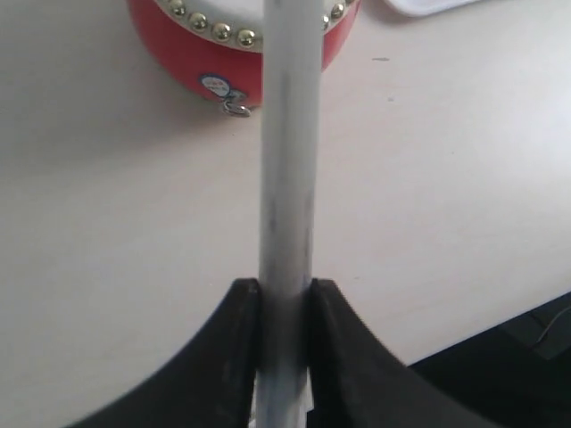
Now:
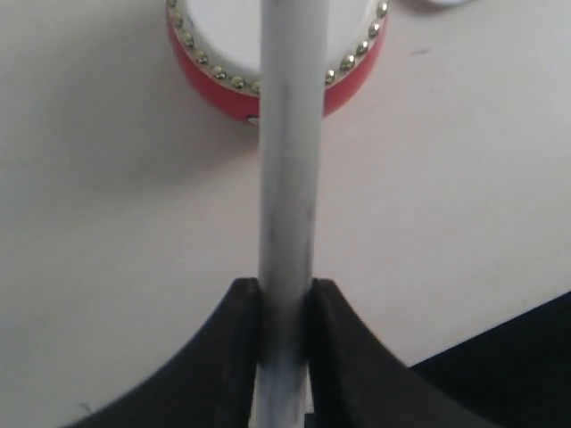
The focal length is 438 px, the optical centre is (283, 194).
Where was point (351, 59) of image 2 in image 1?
[325, 20]
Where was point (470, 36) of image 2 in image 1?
[430, 53]
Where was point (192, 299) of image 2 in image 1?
[103, 289]
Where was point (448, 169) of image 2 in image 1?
[401, 178]
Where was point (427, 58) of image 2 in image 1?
[389, 66]
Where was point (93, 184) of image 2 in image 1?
[3, 139]
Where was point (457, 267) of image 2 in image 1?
[403, 279]
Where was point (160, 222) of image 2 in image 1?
[78, 194]
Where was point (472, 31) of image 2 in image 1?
[431, 49]
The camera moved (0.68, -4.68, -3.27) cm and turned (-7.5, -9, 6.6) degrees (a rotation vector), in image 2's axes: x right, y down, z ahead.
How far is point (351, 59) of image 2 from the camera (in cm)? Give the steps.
Same point in image 1: (325, 20)
Lens distortion: small
Corrected for the turn = (325, 20) rotated by (7.5, 9, -6.6) degrees = (375, -64)
Shift in y = -64 − 59 = -123 px
Pixels from centre = -64 − 194 = -258 px
Depth = (focal length × move down − pixels from centre × move ahead) / shift = (438 × (-4.68) − (-258) × (-3.27)) / (-123) = (-2049.84 − 843.66) / (-123) = -2893.5 / (-123) = 23.5 cm
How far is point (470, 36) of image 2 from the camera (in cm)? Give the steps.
Same point in image 1: (430, 53)
Lens distortion: small
Corrected for the turn = (430, 53) rotated by (7.5, 9, -6.6) degrees = (499, -49)
Shift in y = -49 − 36 = -85 px
Pixels from centre = -49 − 194 = -243 px
Depth = (focal length × move down − pixels from centre × move ahead) / shift = (438 × (-4.68) − (-243) × (-3.27)) / (-85) = (-2049.84 − 794.61) / (-85) = -2844.45 / (-85) = 33.5 cm
